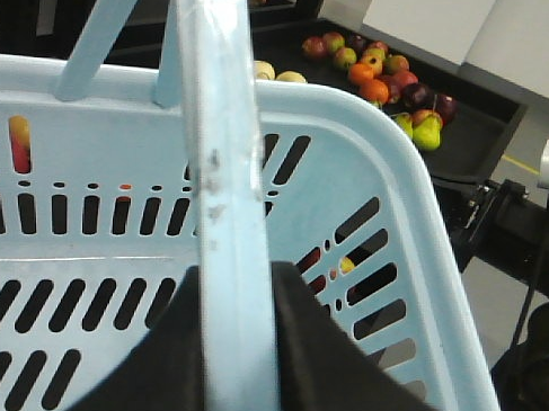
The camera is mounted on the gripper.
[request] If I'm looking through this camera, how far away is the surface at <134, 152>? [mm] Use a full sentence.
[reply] The surface at <134, 152> is at a depth of 270 mm.
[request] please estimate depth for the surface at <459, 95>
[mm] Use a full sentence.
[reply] The camera sees the surface at <459, 95> at a depth of 1721 mm.
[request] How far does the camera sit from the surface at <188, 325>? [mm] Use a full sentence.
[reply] The surface at <188, 325> is at a depth of 90 mm.
